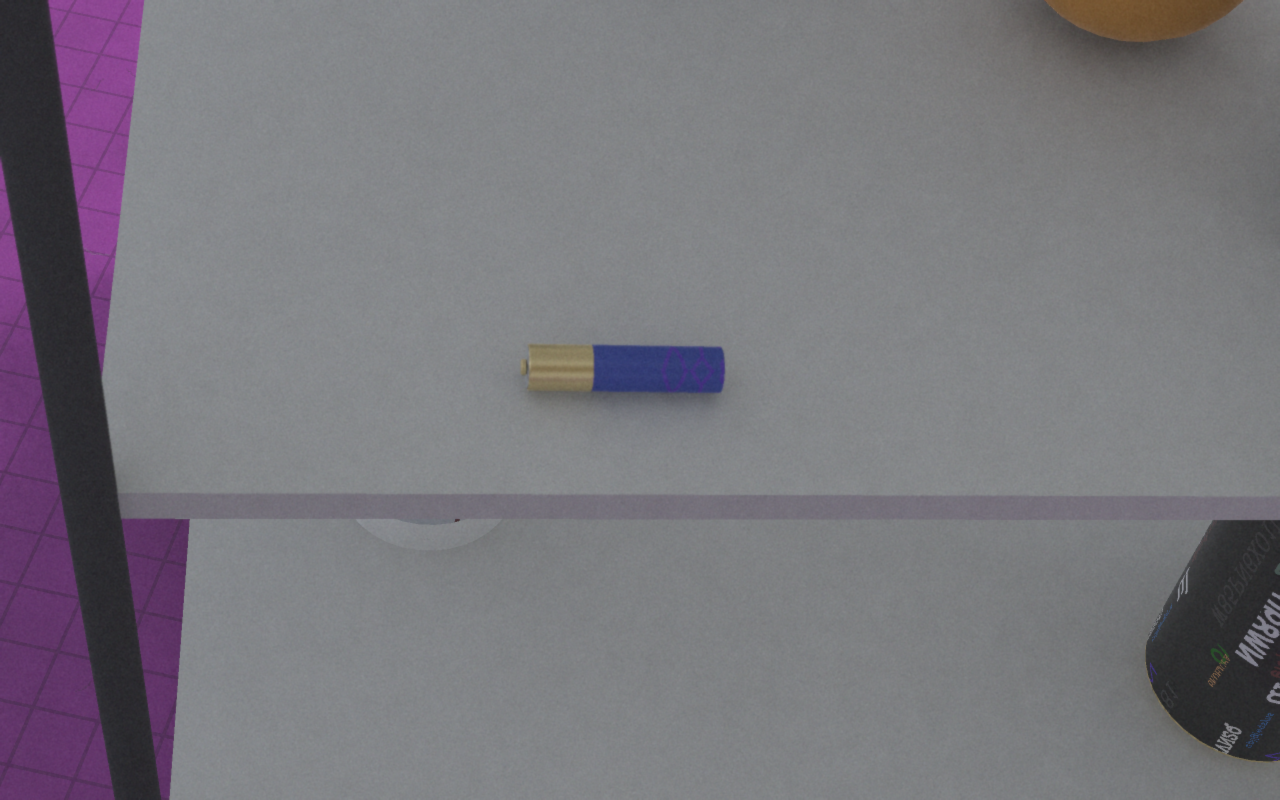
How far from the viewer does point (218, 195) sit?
0.48 meters

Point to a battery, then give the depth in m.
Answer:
(624, 368), 0.447 m

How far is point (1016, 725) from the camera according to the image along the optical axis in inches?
26.14

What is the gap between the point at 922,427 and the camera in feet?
1.50

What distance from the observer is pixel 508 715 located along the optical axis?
2.114 ft

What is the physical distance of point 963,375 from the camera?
1.540ft

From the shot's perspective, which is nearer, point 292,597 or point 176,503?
point 176,503

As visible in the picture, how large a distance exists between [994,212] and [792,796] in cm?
22.1

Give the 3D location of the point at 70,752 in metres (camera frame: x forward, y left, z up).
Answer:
(0.629, 0.177, -0.110)

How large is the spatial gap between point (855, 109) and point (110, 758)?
249 mm

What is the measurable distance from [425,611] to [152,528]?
0.328ft

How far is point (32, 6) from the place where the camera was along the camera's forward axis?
0.32 metres

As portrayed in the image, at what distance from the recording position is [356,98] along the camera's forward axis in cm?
50.5

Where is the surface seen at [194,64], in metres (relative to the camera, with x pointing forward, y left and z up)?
(0.506, 0.112, 0.084)

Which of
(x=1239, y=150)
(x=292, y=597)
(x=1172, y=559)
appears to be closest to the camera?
(x=1239, y=150)

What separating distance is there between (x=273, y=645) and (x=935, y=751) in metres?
0.22

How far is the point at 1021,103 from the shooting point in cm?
53.3

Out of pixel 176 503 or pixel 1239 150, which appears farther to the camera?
pixel 1239 150
